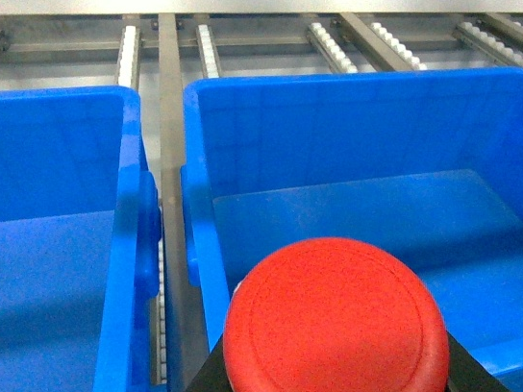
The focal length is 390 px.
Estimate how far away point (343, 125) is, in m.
0.46
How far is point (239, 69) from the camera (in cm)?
100.1
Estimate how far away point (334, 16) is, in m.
1.01
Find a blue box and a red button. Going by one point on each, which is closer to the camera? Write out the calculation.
Blue box: pixel (357, 134), depth ≈ 47.8 cm
Red button: pixel (336, 330), depth ≈ 6.5 cm
Compare the depths: 6.5 < 47.8
Closer to the camera: red button
